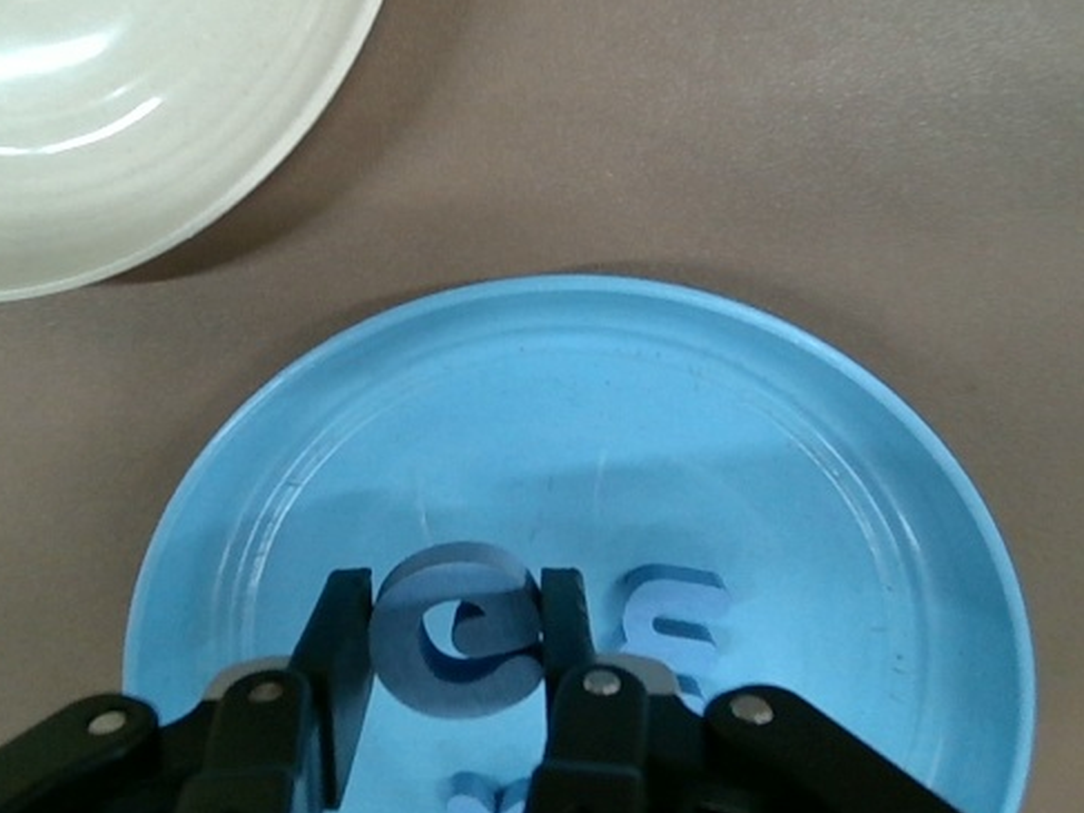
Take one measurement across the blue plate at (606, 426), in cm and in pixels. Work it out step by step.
Physical span: about 17.3 cm
Edges: (193, 469), (1015, 582)
Apparent span = sqrt((1015 - 193)^2 + (582 - 469)^2) = 830 px
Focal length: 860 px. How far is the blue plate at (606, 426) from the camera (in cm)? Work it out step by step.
Distance = focal length * physical span / apparent span = 860 * 17.3 / 830 = 17.9 cm
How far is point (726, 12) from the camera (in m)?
0.188
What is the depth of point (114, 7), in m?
0.184
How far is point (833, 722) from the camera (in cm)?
10.6
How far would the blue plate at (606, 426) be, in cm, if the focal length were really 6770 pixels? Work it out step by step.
Distance = focal length * physical span / apparent span = 6770 * 17.3 / 830 = 141.1 cm
